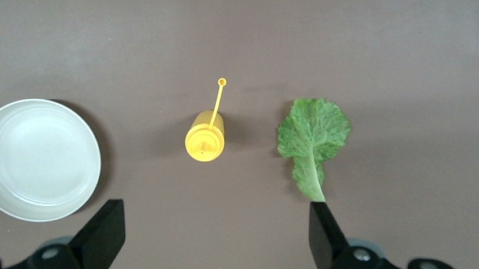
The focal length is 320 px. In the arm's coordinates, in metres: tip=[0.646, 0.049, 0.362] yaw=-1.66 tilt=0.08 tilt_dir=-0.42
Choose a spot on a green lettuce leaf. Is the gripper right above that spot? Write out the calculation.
Green lettuce leaf: pixel (315, 129)
Going straight down, the gripper lands at: (227, 120)
Gap right in the picture ≈ 0.144 m
Gap up in the picture ≈ -0.016 m
Picture right, in the arm's axes = (cos(yaw), sin(yaw)) = (cos(-1.66), sin(-1.66)) = (-0.089, -0.996)
Picture up, in the arm's axes = (-sin(yaw), cos(yaw)) = (0.996, -0.089)
Move = gap right × picture right + gap up × picture up = 0.144 × (-0.089, -0.996) + (-0.016) × (0.996, -0.089) = (-0.029, -0.142) m
Target = tip + move = (0.646, 0.049) + (-0.029, -0.142) = (0.617, -0.093) m
Distance to move = √((-0.029)² + (-0.142)²) = 0.145 m
Lined up (within 0.02 m)? 0.145 ≥ 0.02, so no
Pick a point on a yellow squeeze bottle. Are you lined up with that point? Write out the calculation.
Yellow squeeze bottle: pixel (204, 137)
Going straight down, the gripper lands at: (227, 120)
Gap right in the picture ≈ -0.025 m
Gap up in the picture ≈ -0.001 m
Picture right, in the arm's axes = (cos(yaw), sin(yaw)) = (cos(-1.66), sin(-1.66)) = (-0.089, -0.996)
Picture up, in the arm's axes = (-sin(yaw), cos(yaw)) = (0.996, -0.089)
Move = gap right × picture right + gap up × picture up = -0.025 × (-0.089, -0.996) + (-0.001) × (0.996, -0.089) = (0.001, 0.025) m
Target = tip + move = (0.646, 0.049) + (0.001, 0.025) = (0.647, 0.074) m
Distance to move = √(0.001² + 0.025²) = 0.025 m
Lined up (within 0.02 m)? 0.025 ≥ 0.02, so no
